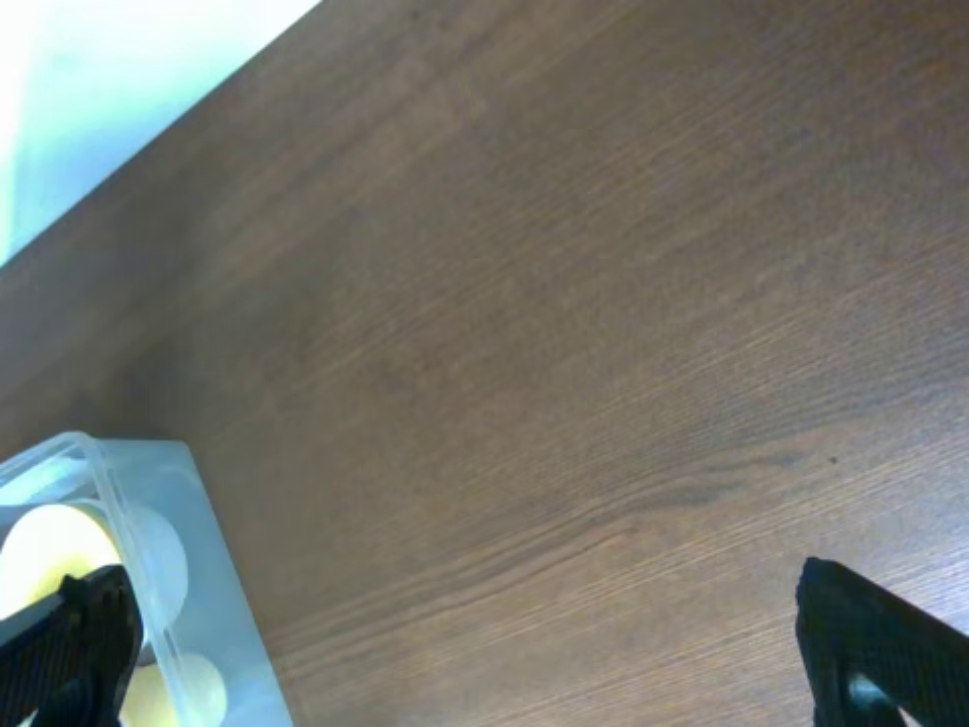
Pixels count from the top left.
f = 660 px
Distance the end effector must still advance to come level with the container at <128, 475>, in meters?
About 0.277 m.

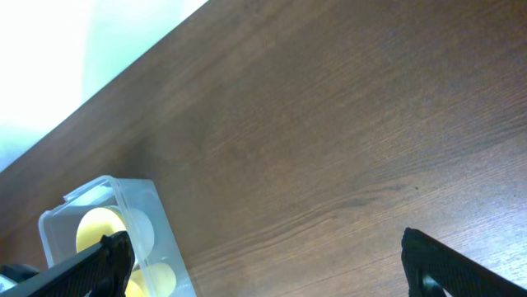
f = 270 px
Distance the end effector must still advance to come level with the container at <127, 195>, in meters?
About 0.271 m.

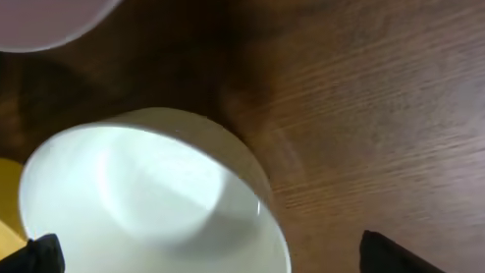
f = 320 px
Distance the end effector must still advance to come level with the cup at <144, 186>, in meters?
About 0.076 m.

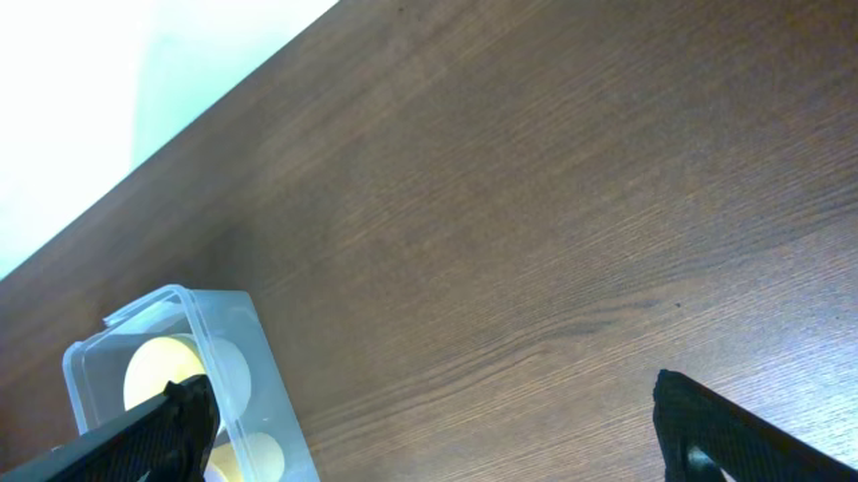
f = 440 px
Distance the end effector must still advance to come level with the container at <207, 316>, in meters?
About 0.270 m.

